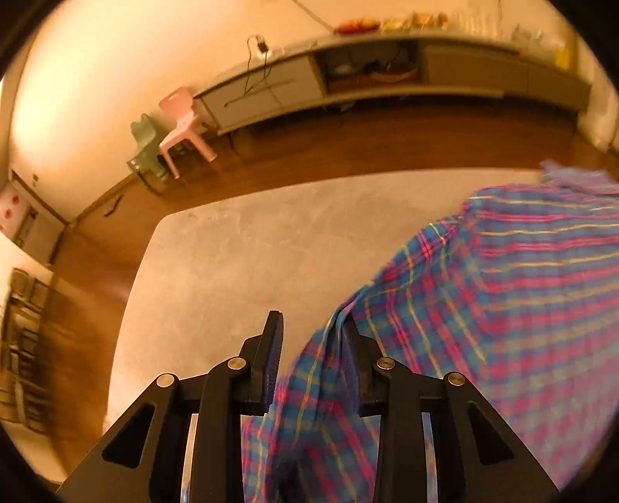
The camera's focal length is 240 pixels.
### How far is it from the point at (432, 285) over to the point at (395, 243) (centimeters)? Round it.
5 centimeters

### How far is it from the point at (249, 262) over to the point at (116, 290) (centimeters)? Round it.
155 centimeters

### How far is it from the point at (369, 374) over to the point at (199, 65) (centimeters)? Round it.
168 centimeters

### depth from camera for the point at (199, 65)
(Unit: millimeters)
1011 millimeters

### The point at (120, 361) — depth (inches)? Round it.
10 inches

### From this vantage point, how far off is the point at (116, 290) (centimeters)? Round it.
120 centimeters

